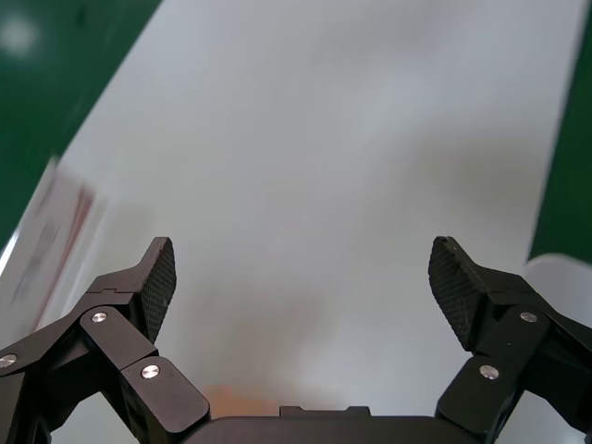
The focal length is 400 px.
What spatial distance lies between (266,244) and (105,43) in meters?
0.34

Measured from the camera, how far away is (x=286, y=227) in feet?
1.66

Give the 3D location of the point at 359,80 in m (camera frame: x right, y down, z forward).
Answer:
(0.090, -0.203, 0.585)

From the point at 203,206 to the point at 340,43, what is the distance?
0.32 meters

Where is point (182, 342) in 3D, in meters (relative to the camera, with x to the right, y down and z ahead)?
(-0.127, 0.135, 0.441)

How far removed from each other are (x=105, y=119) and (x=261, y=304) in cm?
30.3

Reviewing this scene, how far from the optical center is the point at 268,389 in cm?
44.2

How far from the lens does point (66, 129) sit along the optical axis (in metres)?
0.48

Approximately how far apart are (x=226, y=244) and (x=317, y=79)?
0.887 feet

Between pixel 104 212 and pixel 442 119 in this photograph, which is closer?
pixel 104 212

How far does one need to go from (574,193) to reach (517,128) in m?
0.13

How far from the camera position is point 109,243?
1.501 feet

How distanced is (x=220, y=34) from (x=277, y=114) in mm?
143

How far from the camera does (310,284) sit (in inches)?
19.21

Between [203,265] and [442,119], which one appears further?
[442,119]

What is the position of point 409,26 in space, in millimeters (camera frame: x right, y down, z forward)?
(172, -299, 627)

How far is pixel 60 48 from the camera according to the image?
508 mm

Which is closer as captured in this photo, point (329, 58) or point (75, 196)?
point (75, 196)

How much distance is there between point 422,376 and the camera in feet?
1.59

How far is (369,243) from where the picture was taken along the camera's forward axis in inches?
20.53

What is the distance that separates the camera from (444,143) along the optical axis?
0.59 meters
